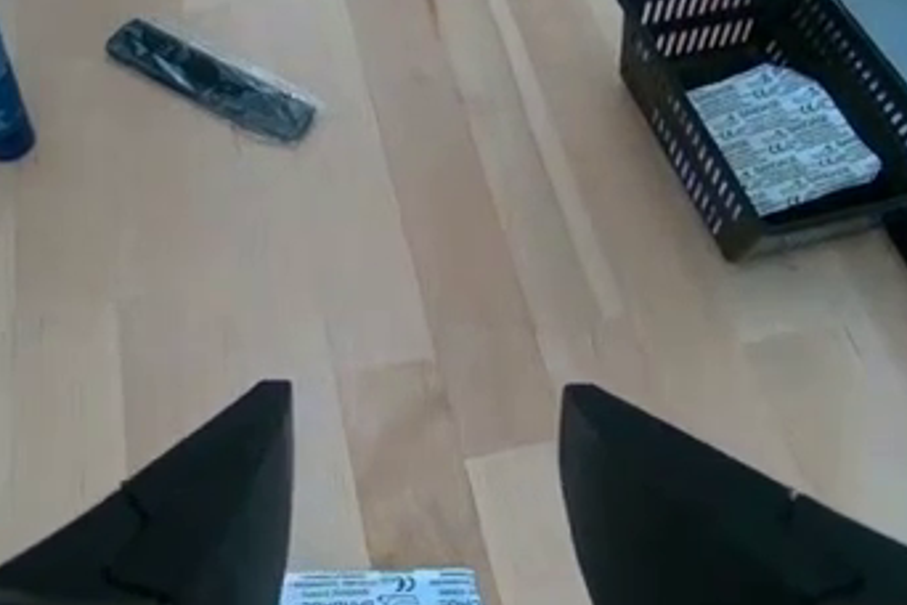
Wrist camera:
Operator: From the camera's own point of view, is the black basket near (714, 25) toward its right or left? Return JSON.
Robot: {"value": "right"}
Operator: If the black basket near (714, 25) were slid sideways to the farther side edge of the photo, which edge would it reach, left or right? Return JSON.
Robot: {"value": "left"}
